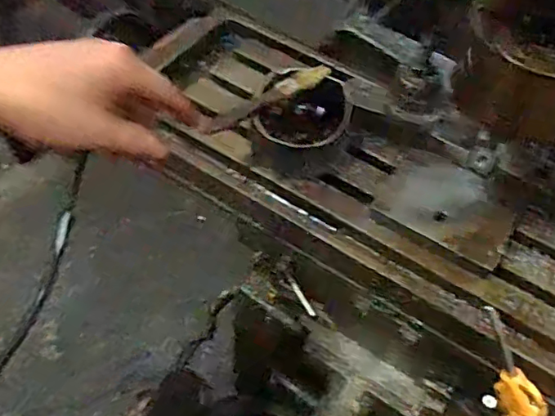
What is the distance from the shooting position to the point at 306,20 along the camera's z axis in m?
1.56

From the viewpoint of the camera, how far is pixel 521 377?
45.6 cm

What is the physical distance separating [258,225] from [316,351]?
6.59 inches

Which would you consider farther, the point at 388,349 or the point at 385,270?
the point at 388,349

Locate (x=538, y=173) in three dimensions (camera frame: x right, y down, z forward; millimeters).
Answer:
(265, -35, 534)

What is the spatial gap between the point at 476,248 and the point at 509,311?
0.07 metres

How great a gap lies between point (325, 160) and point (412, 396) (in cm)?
28.7

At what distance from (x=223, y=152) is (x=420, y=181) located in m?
0.20

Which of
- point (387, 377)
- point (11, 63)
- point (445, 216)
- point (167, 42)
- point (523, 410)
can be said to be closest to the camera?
point (11, 63)

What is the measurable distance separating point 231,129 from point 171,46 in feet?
0.67

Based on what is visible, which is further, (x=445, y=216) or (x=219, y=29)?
(x=219, y=29)

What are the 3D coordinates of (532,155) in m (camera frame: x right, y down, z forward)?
(0.258, -0.053, 0.533)

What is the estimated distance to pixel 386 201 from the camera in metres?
0.52

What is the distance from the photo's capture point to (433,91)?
1.754 feet

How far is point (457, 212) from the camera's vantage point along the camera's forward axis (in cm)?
52.6

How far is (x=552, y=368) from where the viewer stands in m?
0.47

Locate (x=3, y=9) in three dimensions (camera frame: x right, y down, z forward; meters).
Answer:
(-0.532, -0.387, 1.072)

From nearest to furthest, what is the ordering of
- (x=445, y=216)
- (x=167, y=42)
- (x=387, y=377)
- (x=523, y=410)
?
(x=523, y=410) < (x=445, y=216) < (x=387, y=377) < (x=167, y=42)

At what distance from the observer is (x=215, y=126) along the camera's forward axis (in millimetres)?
563

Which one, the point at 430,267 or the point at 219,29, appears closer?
the point at 430,267

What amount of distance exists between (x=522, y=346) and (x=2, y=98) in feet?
1.49

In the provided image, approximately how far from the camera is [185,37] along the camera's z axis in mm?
721

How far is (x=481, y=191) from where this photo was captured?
1.793 ft
